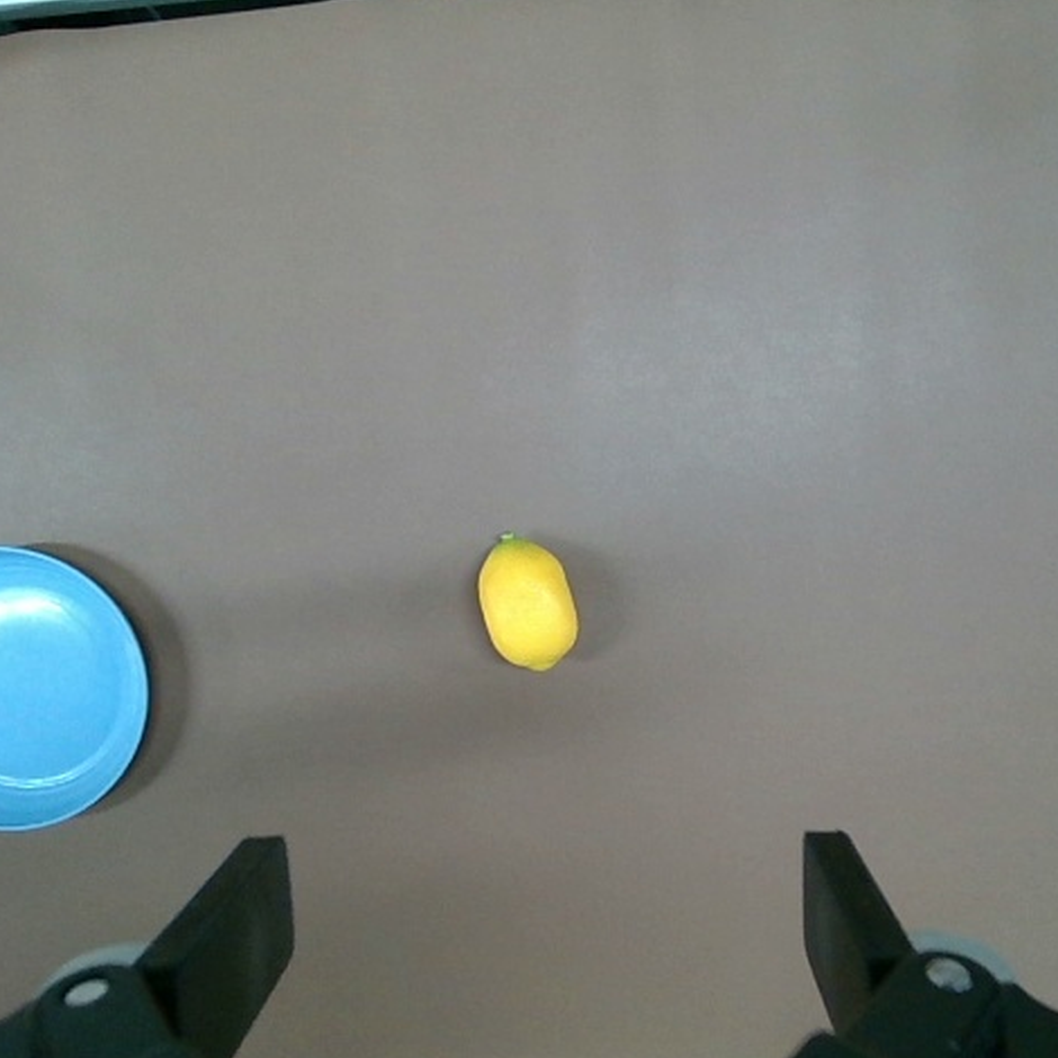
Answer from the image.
How wide must the gripper open to fit around the lemon @ x=527, y=606 in cm? Return JSON.
Answer:
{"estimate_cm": 6.0}
How far does the lemon @ x=527, y=606 extend at its longest in cm? Return JSON.
Answer:
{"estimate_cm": 9.4}
